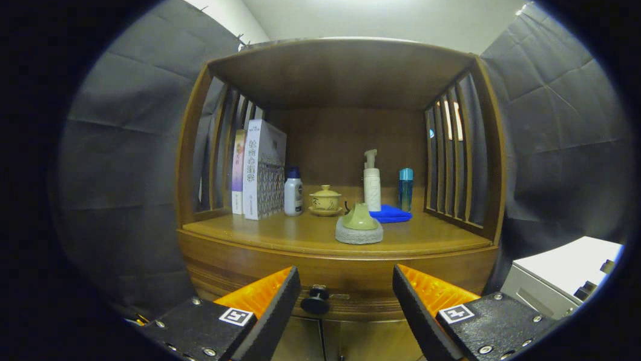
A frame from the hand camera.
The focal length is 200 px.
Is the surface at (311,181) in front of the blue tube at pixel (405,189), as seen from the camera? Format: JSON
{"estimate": false}

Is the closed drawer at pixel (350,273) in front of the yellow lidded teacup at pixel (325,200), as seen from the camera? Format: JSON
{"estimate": true}

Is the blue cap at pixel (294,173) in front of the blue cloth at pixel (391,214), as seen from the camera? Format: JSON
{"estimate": false}

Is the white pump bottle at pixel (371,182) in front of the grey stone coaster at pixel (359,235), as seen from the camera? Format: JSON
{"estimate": false}

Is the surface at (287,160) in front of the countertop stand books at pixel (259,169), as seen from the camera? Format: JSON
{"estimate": false}

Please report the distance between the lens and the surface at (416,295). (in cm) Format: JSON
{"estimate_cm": 8.5}

